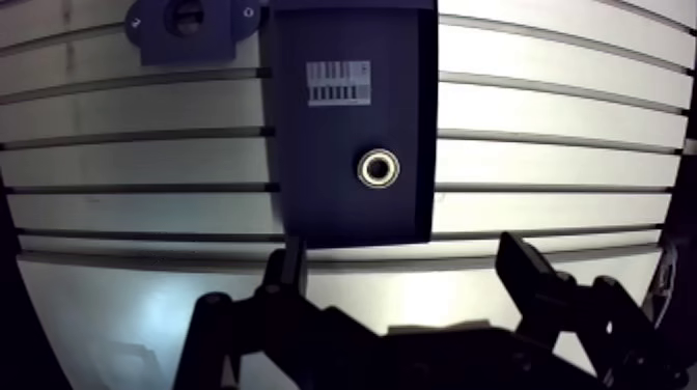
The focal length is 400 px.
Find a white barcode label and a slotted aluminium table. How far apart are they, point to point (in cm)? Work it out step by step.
White barcode label: at (338, 82), depth ~ 30.9 cm
Slotted aluminium table: at (550, 156), depth ~ 34.6 cm
Difference across the image ~ 21.3 cm
Depth difference = 34.6 - 30.9 = 3.7 cm
Distance = sqrt(difference across the image**2 + depth difference**2) = sqrt(21.3**2 + 3.7**2) = 21.6 cm
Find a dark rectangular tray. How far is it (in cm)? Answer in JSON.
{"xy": [310, 197], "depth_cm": 34.4}
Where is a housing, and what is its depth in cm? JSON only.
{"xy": [213, 43], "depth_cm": 27.5}
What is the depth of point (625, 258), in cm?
38.3
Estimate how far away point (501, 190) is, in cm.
36.0
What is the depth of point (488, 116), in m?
0.33
